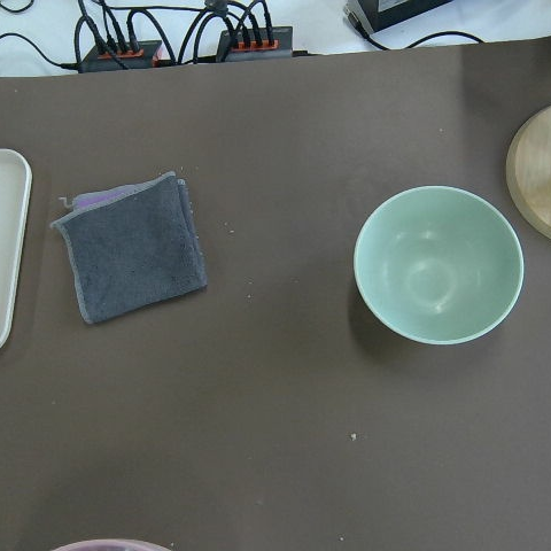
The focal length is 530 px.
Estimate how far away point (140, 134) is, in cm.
55.7
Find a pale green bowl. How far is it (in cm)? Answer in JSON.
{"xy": [440, 269], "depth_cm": 47.5}
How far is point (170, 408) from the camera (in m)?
0.483
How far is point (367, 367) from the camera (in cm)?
47.2
